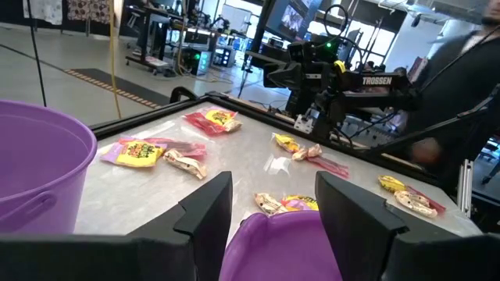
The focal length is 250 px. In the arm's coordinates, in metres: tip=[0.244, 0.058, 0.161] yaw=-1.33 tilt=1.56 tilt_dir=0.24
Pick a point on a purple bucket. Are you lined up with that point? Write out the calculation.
Purple bucket: at (48, 141)
Spot straight below the gripper: (249, 256)
Offset right in the picture ≈ -0.180 m
Offset up in the picture ≈ 0.113 m
Picture right, in the arm's axes = (cos(yaw), sin(yaw)) = (cos(-1.33), sin(-1.33)) = (0.238, -0.971)
Picture up, in the arm's axes = (-sin(yaw), cos(yaw)) = (0.971, 0.238)
Move = offset right · picture right + offset up · picture up = -0.180 · (0.238, -0.971) + 0.113 · (0.971, 0.238) = (0.067, 0.202) m
New position = tip + move = (0.244, 0.058) + (0.067, 0.202) = (0.311, 0.260) m
Length of the move = √(0.067² + 0.202²) = 0.213 m
Lined up (within 0.02 m)? 0.213 ≥ 0.02, so no
